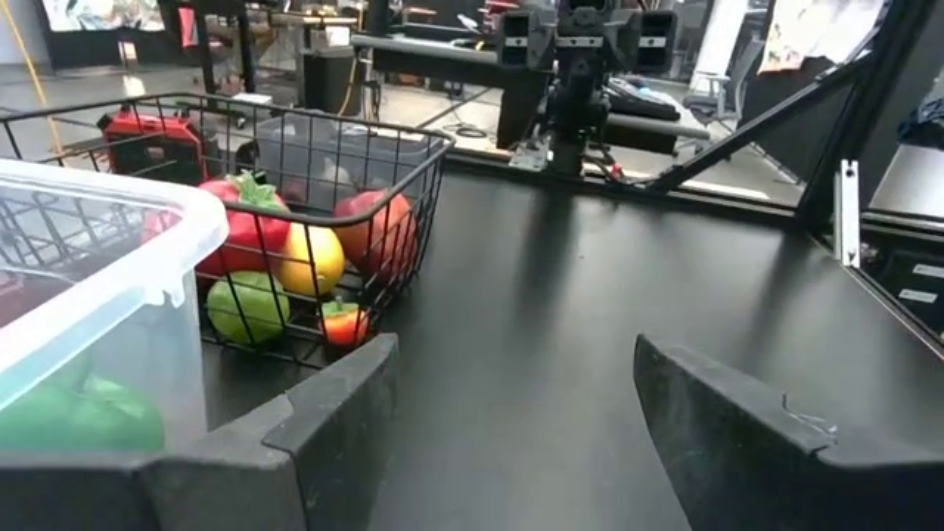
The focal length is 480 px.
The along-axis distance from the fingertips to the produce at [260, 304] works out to 18.8 centimeters.
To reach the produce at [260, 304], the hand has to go left.
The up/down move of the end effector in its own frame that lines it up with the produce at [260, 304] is 7.2 centimeters down.
